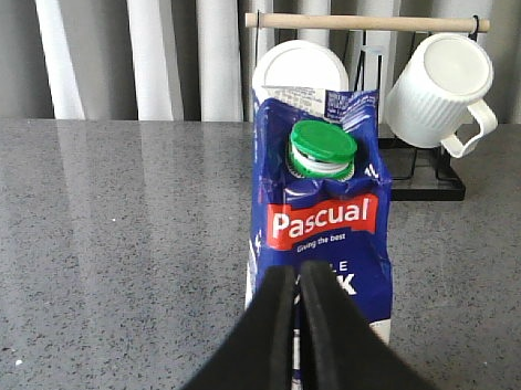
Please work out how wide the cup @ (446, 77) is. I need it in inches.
I'd put it at 3.8 in.
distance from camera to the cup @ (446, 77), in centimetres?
It's roughly 49.0 cm from the lens.
